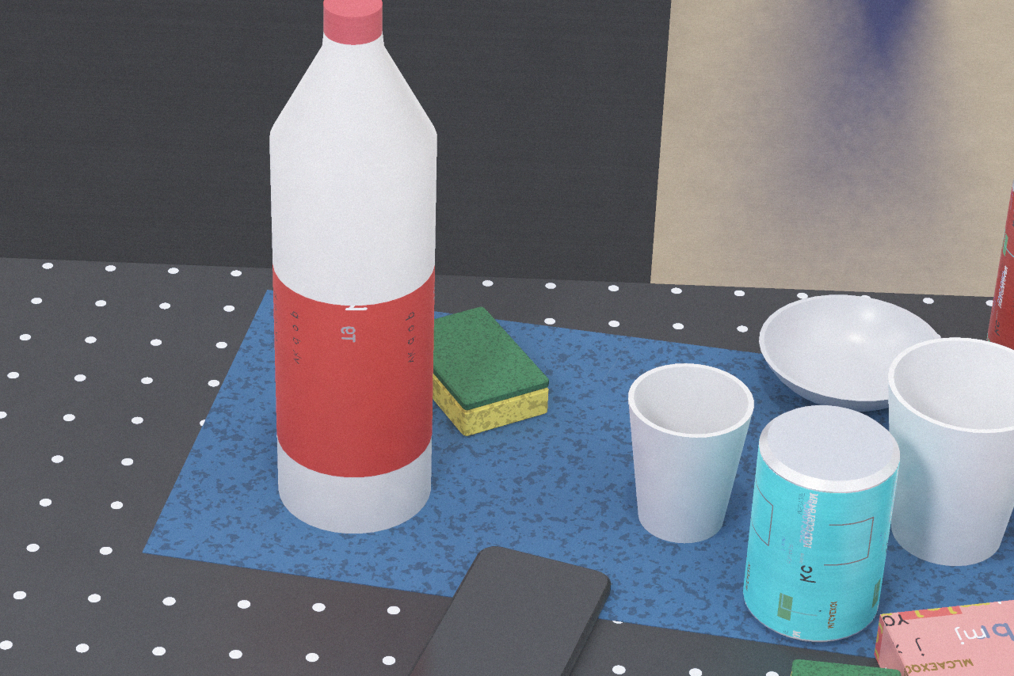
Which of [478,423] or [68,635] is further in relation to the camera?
[478,423]

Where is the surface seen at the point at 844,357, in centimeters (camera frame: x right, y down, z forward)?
(20.9, 1.2, 161.1)

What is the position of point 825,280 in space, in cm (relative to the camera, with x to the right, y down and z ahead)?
(38.1, -6.9, 311.1)

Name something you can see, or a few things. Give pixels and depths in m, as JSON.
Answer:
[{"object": "cup", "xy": [950, 461], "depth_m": 1.401}, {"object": "bottle", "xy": [353, 283], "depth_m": 1.364}]

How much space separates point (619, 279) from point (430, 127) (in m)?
1.51

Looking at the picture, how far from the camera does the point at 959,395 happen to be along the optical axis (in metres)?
1.47

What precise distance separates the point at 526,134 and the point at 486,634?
4.685 ft

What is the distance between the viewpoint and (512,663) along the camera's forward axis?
1.36 metres

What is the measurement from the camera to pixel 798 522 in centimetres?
135.0

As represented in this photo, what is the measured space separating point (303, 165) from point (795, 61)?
230.2 cm

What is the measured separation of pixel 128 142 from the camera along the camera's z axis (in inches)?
109.31

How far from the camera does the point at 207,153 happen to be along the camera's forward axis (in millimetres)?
2782

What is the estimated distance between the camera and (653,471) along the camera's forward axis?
1434mm

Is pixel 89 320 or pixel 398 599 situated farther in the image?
pixel 89 320

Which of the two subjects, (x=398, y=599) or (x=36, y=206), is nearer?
(x=398, y=599)

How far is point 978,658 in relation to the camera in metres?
1.34

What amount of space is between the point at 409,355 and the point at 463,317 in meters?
0.19

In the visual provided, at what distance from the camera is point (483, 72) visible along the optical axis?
271.7 cm
